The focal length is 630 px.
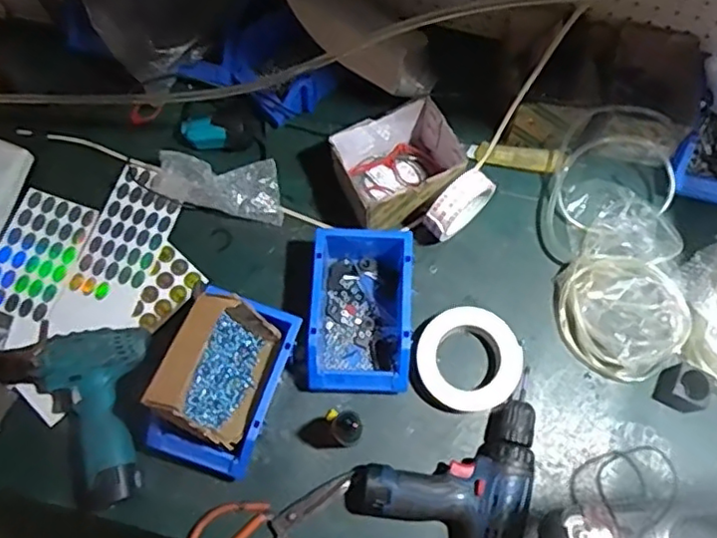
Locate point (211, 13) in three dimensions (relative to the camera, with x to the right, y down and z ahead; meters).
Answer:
(-0.192, -0.335, 0.829)

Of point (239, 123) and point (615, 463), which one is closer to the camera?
point (615, 463)

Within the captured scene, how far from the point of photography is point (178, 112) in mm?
888

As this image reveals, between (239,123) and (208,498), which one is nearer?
(208,498)

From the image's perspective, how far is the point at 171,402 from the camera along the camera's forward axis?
61.8cm

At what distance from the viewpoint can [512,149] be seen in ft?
2.739

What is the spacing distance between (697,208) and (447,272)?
33.9cm

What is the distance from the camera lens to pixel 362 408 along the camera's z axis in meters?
0.745

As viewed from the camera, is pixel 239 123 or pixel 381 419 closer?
pixel 381 419

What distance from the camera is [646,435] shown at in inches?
28.52

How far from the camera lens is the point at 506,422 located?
27.55 inches

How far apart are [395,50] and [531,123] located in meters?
0.203

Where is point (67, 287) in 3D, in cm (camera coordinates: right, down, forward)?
(-36.1, 2.3, 79.5)

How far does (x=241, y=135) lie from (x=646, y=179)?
54.7cm

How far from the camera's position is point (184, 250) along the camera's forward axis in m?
0.813

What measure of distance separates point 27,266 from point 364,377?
0.445 metres

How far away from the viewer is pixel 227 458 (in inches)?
26.75

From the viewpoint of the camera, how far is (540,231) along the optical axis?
0.802 meters

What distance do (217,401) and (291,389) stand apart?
0.314ft

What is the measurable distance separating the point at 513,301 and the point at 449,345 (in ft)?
0.344

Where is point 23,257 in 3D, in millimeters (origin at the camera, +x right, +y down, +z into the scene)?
(-418, -14, 801)
